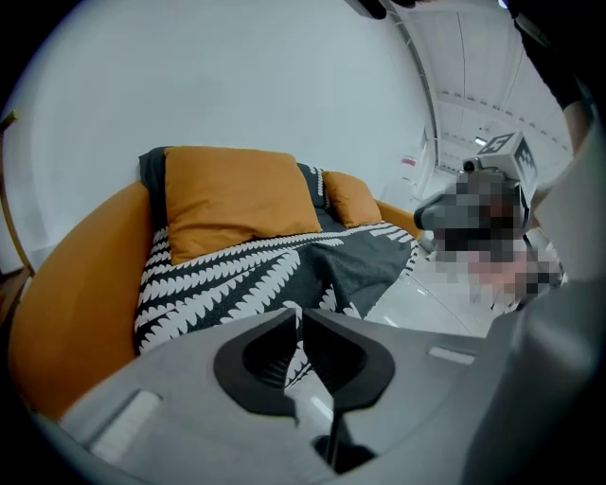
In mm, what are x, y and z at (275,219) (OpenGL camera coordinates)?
(-90, 65, -457)

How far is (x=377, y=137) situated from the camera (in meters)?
1.131

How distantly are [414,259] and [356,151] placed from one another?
41.22 inches

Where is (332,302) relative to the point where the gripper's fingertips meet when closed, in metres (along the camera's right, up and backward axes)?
(0.052, -0.074, -0.158)

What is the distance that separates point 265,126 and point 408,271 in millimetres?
1445

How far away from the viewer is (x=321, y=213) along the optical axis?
877 mm

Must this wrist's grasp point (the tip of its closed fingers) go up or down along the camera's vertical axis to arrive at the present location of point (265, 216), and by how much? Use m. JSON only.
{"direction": "up", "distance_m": 0.124}

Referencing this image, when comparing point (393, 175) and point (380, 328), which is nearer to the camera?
point (380, 328)

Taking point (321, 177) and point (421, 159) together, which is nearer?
point (321, 177)

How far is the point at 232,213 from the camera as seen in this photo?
35.9cm

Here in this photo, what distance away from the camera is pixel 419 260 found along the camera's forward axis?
1626 mm

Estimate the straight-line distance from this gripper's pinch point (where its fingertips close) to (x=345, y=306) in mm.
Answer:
171

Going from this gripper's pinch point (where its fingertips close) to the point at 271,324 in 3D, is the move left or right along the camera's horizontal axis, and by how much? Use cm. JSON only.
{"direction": "left", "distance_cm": 2.7}

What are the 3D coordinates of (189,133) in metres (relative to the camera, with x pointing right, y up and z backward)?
(-0.436, 0.411, -0.386)

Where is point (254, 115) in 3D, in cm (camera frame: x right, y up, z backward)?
(-21.8, 56.0, -50.3)

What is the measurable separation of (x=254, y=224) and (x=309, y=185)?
52.7 cm

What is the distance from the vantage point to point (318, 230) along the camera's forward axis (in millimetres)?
615

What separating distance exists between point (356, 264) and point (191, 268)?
0.405 m

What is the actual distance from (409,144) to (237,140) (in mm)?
2583

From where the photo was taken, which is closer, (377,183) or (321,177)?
(321,177)

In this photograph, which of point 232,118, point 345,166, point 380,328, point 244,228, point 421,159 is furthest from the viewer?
point 421,159

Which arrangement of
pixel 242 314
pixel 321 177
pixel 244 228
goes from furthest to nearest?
pixel 321 177, pixel 244 228, pixel 242 314

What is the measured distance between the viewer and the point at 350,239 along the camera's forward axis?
2.135 ft

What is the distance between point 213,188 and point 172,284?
261mm

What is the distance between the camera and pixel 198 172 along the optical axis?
0.329 meters

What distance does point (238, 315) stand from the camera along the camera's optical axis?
20.6 centimetres

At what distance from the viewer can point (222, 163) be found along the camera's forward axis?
37.5cm
